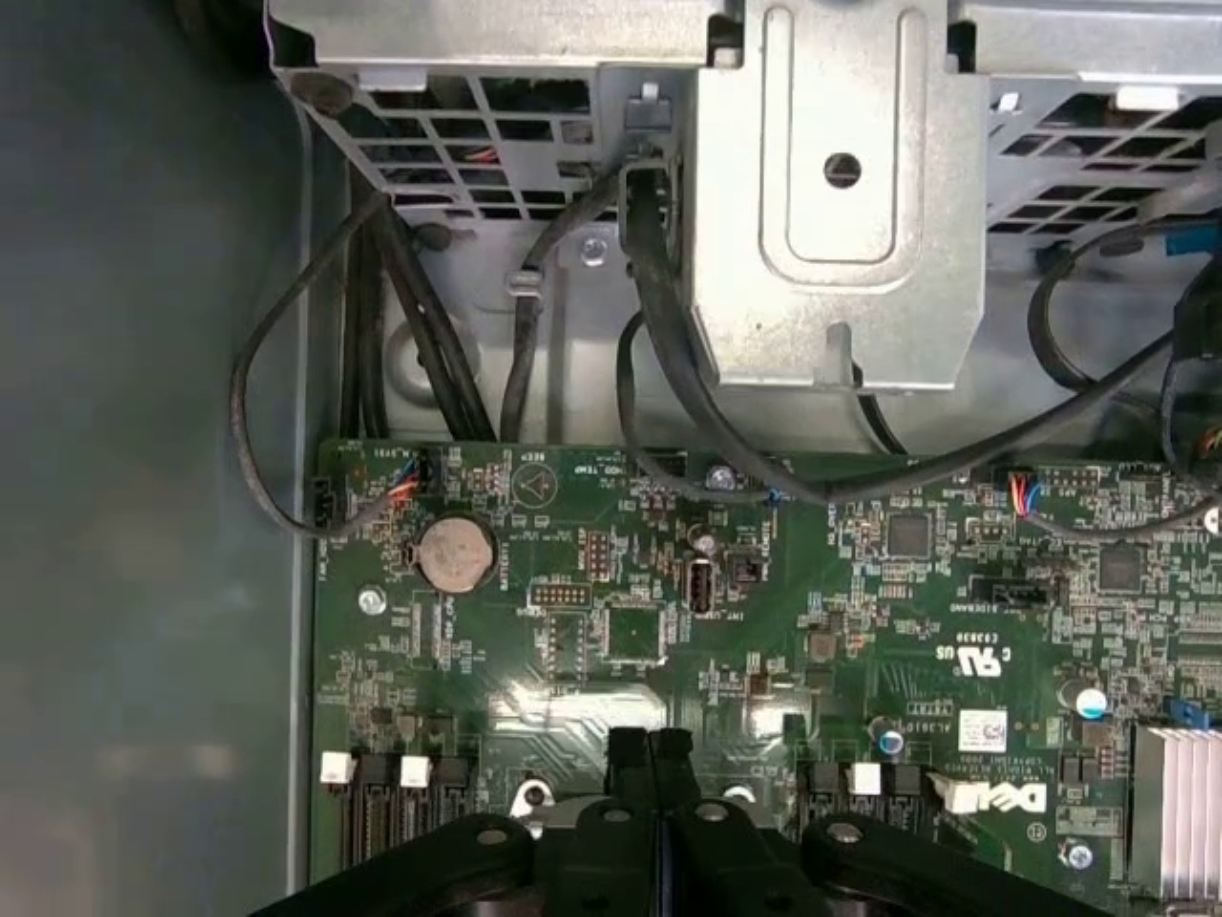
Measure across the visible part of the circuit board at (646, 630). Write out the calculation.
Actual span ~ 23.5 cm
Edge pixels: (318, 582), (1166, 707)
Span in pixels = sqrt((1166 - 318)**2 + (707 - 582)**2) = 857 px
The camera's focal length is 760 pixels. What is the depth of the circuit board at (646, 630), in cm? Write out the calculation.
Depth = focal length * actual span / span in pixels = 760 * 23.5 / 857 = 20.8 cm
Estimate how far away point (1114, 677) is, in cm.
20.5
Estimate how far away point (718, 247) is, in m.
0.124
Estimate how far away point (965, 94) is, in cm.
12.4
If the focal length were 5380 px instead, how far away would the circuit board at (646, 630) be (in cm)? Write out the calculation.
Depth = focal length * actual span / span in pixels = 5380 * 23.5 / 857 = 147.5 cm
